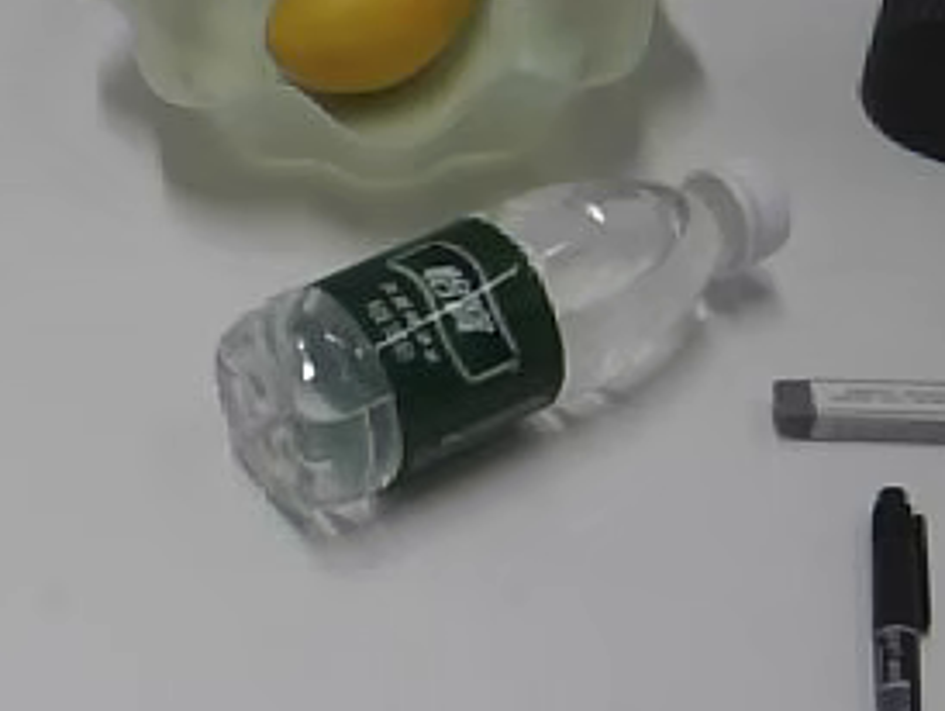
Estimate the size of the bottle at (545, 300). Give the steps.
True size ~ 18.2 cm
Edge pixels: (231, 443), (781, 193)
Apparent size = sqrt((781 - 231)**2 + (443 - 193)**2) = 604 px
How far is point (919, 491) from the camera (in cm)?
46.2
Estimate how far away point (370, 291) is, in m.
0.439
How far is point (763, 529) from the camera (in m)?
0.456
